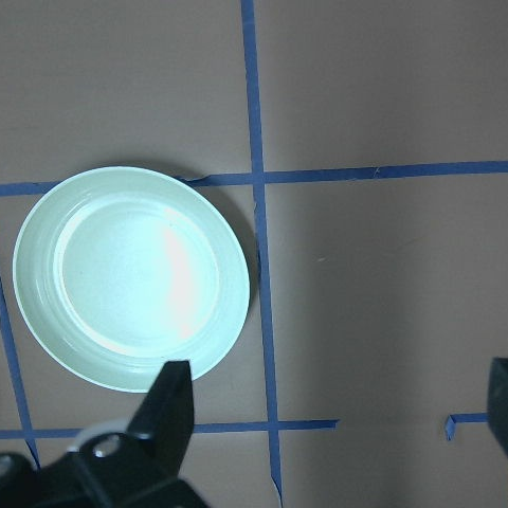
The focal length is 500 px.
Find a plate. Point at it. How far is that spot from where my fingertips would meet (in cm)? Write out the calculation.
Where the fingertips would meet: at (339, 372), depth ≈ 15.9 cm
Plate: at (131, 272), depth ≈ 43.0 cm
Forward = object depth − fingertip depth = 43.0 − 15.9 = 27.1 cm
Right of the fingertips ≈ -16.1 cm
Down from the fingertips ≈ -2.1 cm
Total distance = √(forward² + right² + down²) = √(27.1² + (-16.1)² + (-2.1)²) = 31.6 cm
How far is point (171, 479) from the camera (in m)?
0.083
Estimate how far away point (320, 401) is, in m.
0.464
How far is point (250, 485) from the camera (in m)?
0.488
